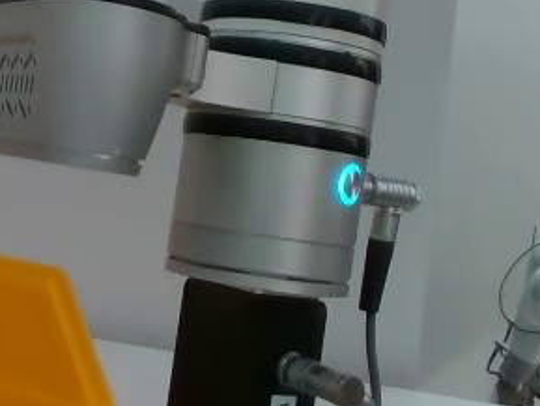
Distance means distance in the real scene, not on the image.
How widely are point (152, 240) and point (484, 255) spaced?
6.103ft

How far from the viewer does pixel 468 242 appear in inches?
104.25

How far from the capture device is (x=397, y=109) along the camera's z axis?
0.836 m

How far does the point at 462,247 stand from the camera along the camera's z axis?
2.652m

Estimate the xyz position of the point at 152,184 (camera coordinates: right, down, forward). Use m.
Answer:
(-0.090, -0.014, 0.871)

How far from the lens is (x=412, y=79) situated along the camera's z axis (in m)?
0.832

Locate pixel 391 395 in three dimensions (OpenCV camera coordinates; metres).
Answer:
(0.084, 0.135, 0.812)

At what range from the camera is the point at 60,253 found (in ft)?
2.922

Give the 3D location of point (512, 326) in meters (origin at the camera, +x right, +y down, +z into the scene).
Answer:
(0.417, 0.213, 2.020)

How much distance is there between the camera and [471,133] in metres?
2.616

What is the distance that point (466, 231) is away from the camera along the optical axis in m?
2.644

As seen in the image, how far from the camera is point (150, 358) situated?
84.1 cm

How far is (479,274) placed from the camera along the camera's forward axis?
8.695ft
